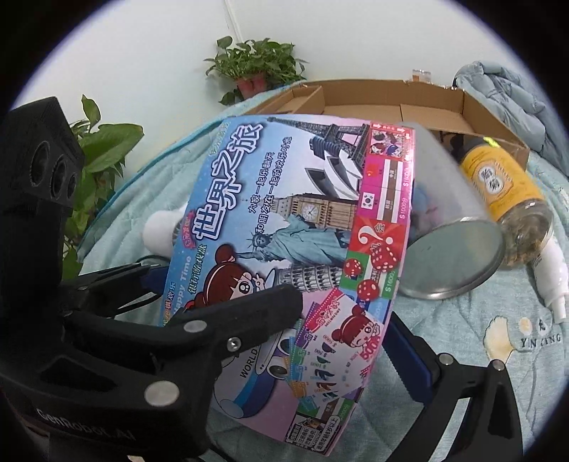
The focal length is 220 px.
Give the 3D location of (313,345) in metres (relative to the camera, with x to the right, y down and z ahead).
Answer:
(0.012, 0.047, 0.092)

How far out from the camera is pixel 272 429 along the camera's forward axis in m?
0.092

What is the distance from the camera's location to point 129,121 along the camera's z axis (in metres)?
0.543

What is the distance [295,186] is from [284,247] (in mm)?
32

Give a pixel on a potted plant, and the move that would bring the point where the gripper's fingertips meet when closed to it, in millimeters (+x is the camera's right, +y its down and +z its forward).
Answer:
(256, 71), offset (-146, -859, 667)

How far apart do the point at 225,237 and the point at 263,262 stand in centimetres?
2.7

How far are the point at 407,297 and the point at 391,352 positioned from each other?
11.1 centimetres

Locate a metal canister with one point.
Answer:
(447, 242)

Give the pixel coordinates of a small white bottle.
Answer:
(551, 270)

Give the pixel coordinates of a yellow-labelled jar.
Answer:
(504, 192)

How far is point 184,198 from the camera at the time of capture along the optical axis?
40.8 centimetres

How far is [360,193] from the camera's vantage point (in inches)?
3.83

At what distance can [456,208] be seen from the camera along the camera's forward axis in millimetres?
103

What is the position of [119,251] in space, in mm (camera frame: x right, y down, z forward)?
(-309, 14, 314)

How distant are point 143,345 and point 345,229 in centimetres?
9.0

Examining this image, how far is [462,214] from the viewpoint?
0.322 feet

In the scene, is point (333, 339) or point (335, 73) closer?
point (333, 339)

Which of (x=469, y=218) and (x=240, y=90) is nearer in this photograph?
(x=469, y=218)

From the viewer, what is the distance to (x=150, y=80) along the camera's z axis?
53.8cm

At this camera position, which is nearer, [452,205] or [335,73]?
[452,205]

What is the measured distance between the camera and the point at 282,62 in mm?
804
